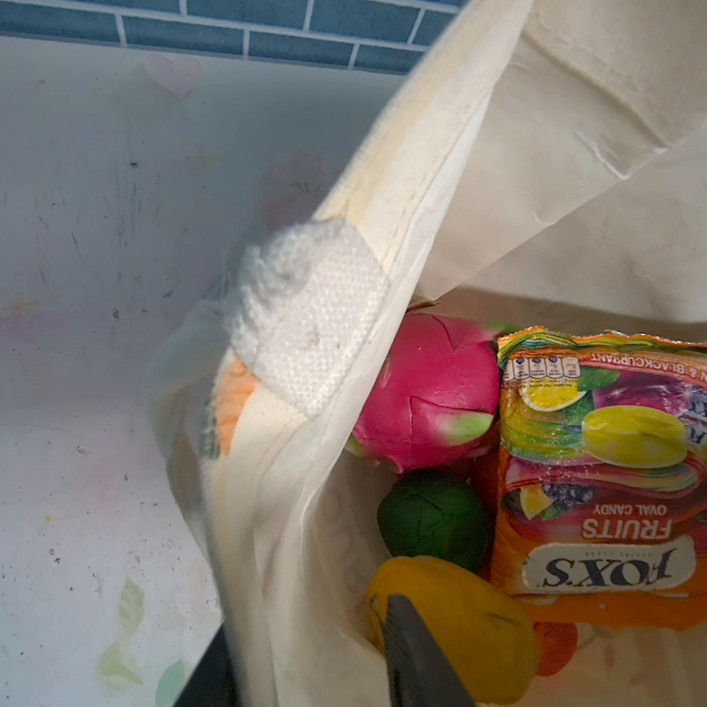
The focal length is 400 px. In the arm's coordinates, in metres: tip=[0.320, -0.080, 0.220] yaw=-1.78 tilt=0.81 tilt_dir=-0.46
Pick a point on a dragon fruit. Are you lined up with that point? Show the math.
Dragon fruit: pixel (423, 398)
Going straight down, the gripper lands at: (244, 552)
Error right in the image ≈ 0.070 m
Error up in the image ≈ 0.071 m
Image right, in the arm's axes = (cos(yaw), sin(yaw)) = (cos(-1.78), sin(-1.78)) = (-0.208, -0.978)
Image up, in the arm's axes = (-sin(yaw), cos(yaw)) = (0.978, -0.208)
Move = error right × image right + error up × image up = 0.070 × (-0.208, -0.978) + 0.071 × (0.978, -0.208) = (0.055, -0.083) m
New position = tip + move = (0.320, -0.080) + (0.055, -0.083) = (0.375, -0.163) m
Length of the move = √(0.055² + (-0.083)²) = 0.100 m
Lined up (within 0.02 m)? 0.100 ≥ 0.02, so no
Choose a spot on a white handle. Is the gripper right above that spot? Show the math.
White handle: pixel (307, 318)
Going straight down, the gripper lands at: (244, 552)
Error right in the image ≈ -0.011 m (as if seen from straight overhead; perspective puts the point's pixel right of the landing spot)
Error up in the image ≈ 0.053 m
Image right, in the arm's axes = (cos(yaw), sin(yaw)) = (cos(-1.78), sin(-1.78)) = (-0.208, -0.978)
Image up, in the arm's axes = (-sin(yaw), cos(yaw)) = (0.978, -0.208)
Move = error right × image right + error up × image up = -0.011 × (-0.208, -0.978) + 0.053 × (0.978, -0.208) = (0.054, 0.000) m
New position = tip + move = (0.320, -0.080) + (0.054, 0.000) = (0.374, -0.080) m
Length of the move = √(0.054² + 0.000²) = 0.054 m
Lined up (within 0.02 m)? 0.054 ≥ 0.02, so no
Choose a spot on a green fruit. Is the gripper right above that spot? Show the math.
Green fruit: pixel (433, 521)
Going straight down, the gripper lands at: (244, 552)
Error right in the image ≈ 0.088 m
Error up in the image ≈ 0.019 m
Image right, in the arm's axes = (cos(yaw), sin(yaw)) = (cos(-1.78), sin(-1.78)) = (-0.208, -0.978)
Image up, in the arm's axes = (-sin(yaw), cos(yaw)) = (0.978, -0.208)
Move = error right × image right + error up × image up = 0.088 × (-0.208, -0.978) + 0.019 × (0.978, -0.208) = (0.000, -0.090) m
New position = tip + move = (0.320, -0.080) + (0.000, -0.090) = (0.320, -0.170) m
Length of the move = √(0.000² + (-0.090)²) = 0.090 m
Lined up (within 0.02 m)? 0.090 ≥ 0.02, so no
